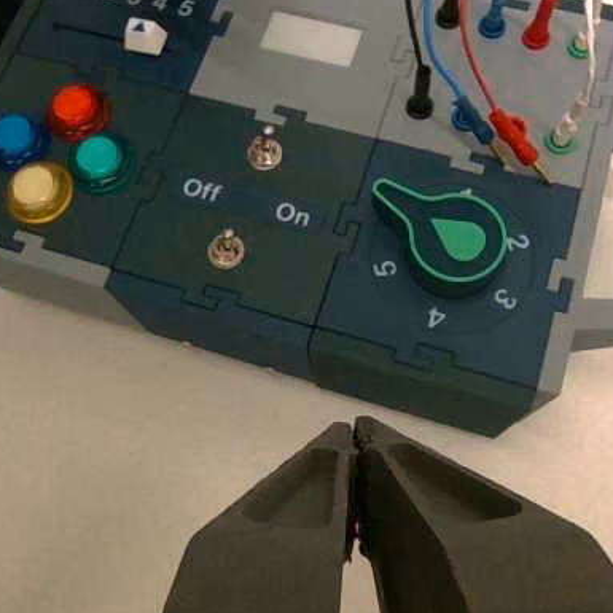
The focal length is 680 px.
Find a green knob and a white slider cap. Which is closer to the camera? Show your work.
Green knob: at (448, 225), depth: about 28.9 cm
White slider cap: at (144, 34), depth: about 33.6 cm
Compare the depths: 28.9 < 33.6
Closer to the camera: green knob
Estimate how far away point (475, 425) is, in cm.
34.1
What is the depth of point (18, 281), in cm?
35.6
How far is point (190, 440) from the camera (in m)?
0.37
